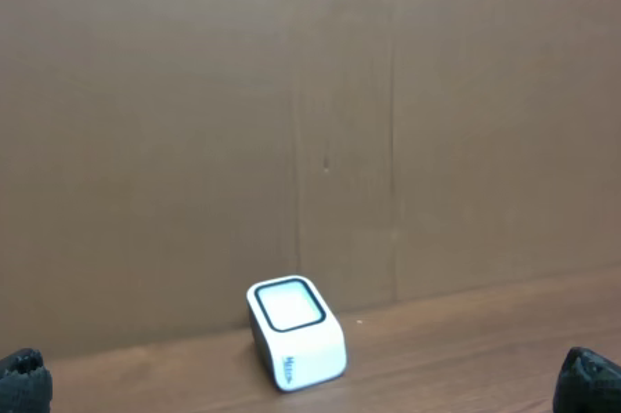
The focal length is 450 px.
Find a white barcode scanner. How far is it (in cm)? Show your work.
Position in the image: (296, 329)
Edge pixels: (278, 277), (314, 383)
Apparent span = √((314 − 278)² + (383 − 277)²) = 112 px
Real span ≈ 13.9 cm
Depth = focal length × real span ÷ apparent span = 450 × 13.9 ÷ 112 = 55.8 cm
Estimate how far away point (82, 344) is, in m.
0.640
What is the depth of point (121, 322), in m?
0.642
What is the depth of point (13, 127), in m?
0.557
